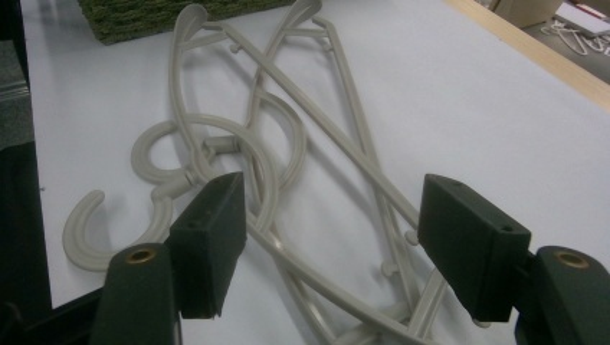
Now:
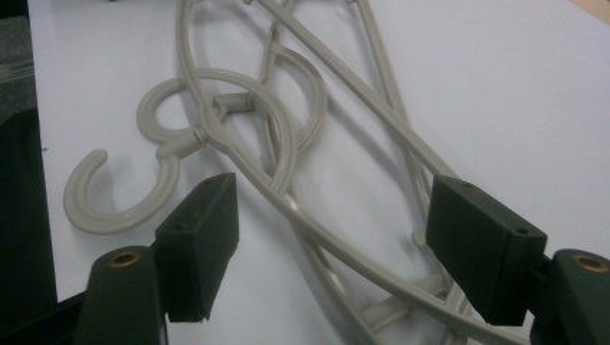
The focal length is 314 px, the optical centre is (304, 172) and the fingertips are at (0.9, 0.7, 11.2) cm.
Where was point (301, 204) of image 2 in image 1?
[283, 241]
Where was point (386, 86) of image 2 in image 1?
[359, 133]
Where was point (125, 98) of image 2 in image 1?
[120, 139]
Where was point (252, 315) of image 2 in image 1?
out of view
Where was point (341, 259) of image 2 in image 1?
[319, 291]
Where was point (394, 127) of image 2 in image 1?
[366, 171]
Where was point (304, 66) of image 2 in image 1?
[286, 111]
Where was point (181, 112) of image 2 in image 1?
[173, 154]
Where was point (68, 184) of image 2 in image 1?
[66, 224]
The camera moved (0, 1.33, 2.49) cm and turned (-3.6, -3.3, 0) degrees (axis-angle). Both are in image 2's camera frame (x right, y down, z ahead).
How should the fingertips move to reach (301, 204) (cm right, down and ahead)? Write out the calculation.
Same point in image 1: (283, 241)
Lens distortion: small
Corrected for the turn = (283, 241) rotated by (3.6, 3.3, 0) degrees = (301, 220)
Parallax in y = 220 − 204 = 16 px
Pixels from centre = 220 − 172 = 48 px
Depth = (focal length × move down − pixels from centre × move ahead) / parallax = (314 × 1.33 − 48 × 2.49) / 16 = (417.62 − 119.52) / 16 = 298.1 / 16 = 18.6 cm
Right of the camera = (x − centre x) × depth / focal length = (301 − 304) × 18.6 / 314 = -0.2 cm
Down from the camera = (y − centre y) × depth / focal length = (204 − 172) × 18.6 / 314 = 1.9 cm
Offset = (right, down, depth) − fingertips = (-0.2, 1.9, 18.6) − (0.9, 0.7, 11.2) = (-1.1, 1.2, 7.4) cm
Is that point where the fingertips would close? no
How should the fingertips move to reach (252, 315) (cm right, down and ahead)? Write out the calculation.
Same point in image 1: out of view, so can't triangulate
Depth by eye ≈ 15.9 cm
Right of the camera = (x − centre x) × depth / focal length = (252 − 304) × 15.9 / 314 = -2.6 cm
Down from the camera = (y − centre y) × depth / focal length = (315 − 172) × 15.9 / 314 = 7.2 cm
Offset = (right, down, depth) − fingertips = (-2.6, 7.2, 15.9) − (0.9, 0.7, 11.2) = (-3.5, 6.5, 4.7) cm
Is that point where the fingertips would close? no
